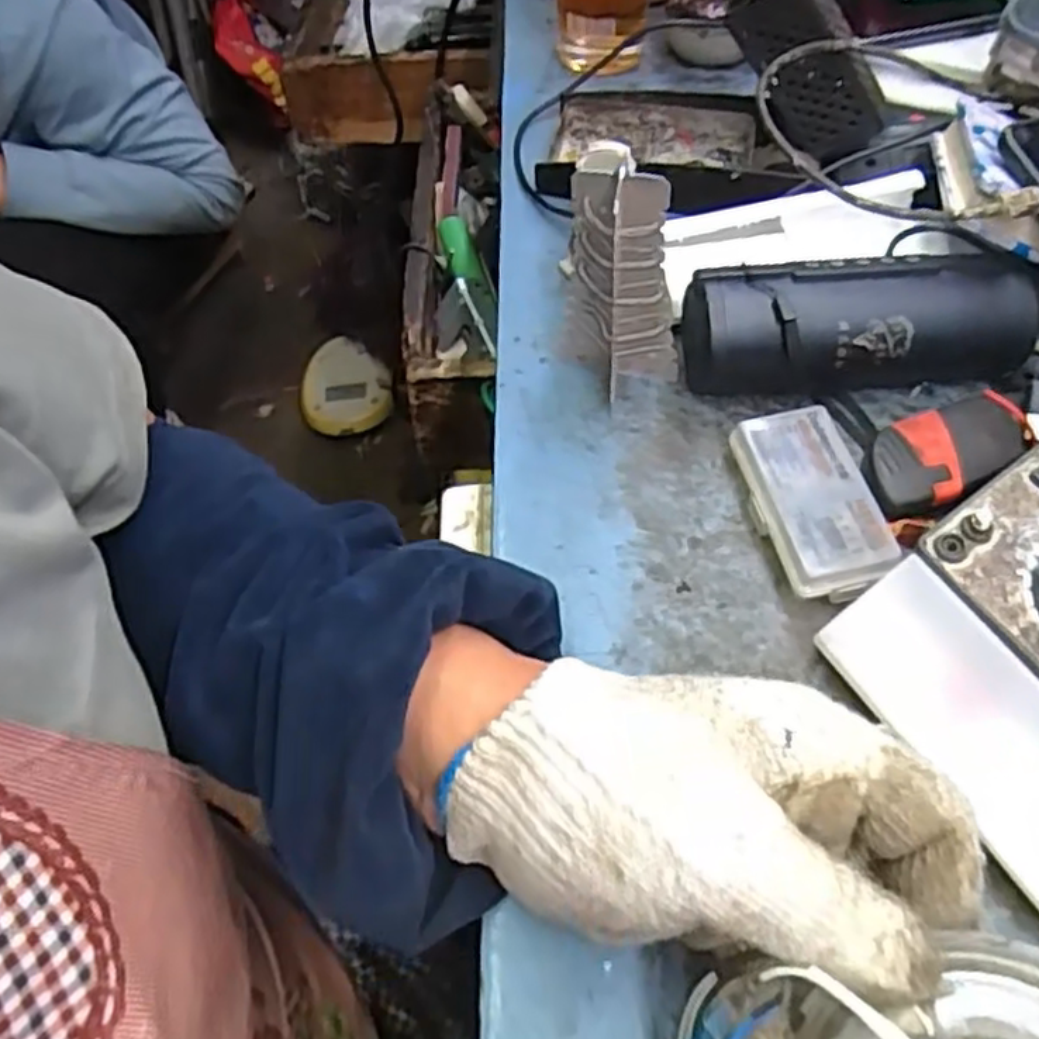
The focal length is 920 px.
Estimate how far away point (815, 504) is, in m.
0.369
